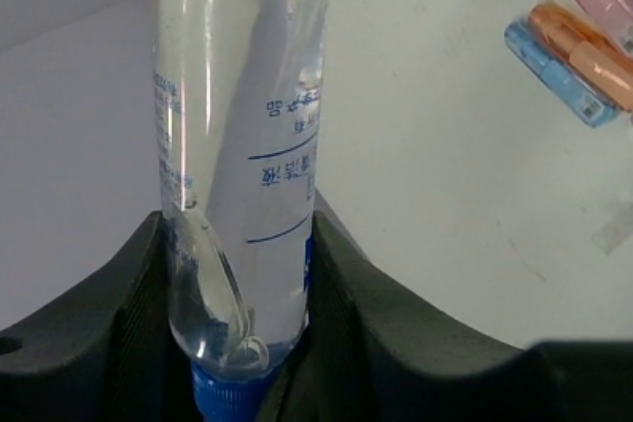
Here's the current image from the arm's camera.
The distance from the gripper fingertips to the blue cap at column 229, row 403 is what? Tell me briefly.
4.2 cm in a straight line.
